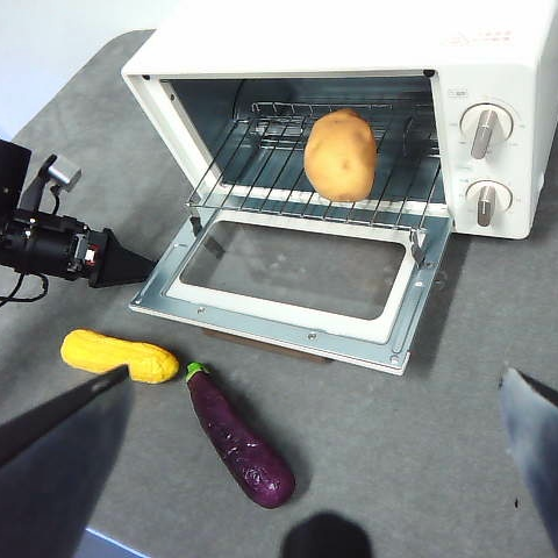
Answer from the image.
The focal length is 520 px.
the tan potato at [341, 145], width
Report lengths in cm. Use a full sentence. To grasp the tan potato at [341, 145], the gripper must open about 6.1 cm.
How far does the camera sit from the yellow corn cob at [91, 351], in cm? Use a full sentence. Seen from the camera, the yellow corn cob at [91, 351] lies at a depth of 51.5 cm.
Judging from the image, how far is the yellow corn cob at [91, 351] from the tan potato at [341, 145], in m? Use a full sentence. The distance from the yellow corn cob at [91, 351] to the tan potato at [341, 145] is 0.313 m.
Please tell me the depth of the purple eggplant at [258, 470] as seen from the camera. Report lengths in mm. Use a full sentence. The purple eggplant at [258, 470] appears at a camera distance of 397 mm.
